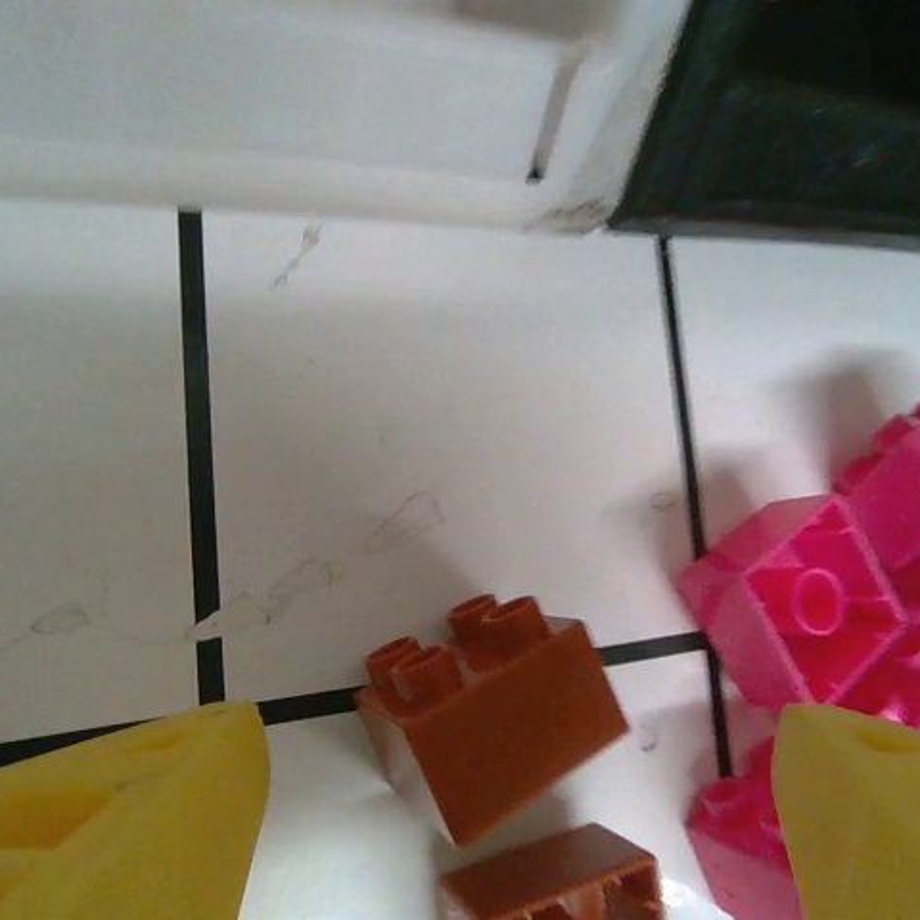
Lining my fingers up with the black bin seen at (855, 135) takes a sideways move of 6.2 centimetres to the right.
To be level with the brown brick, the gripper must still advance 1.2 centimetres.
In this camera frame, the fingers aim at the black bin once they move up.
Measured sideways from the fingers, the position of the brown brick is 0.4 centimetres to the left.
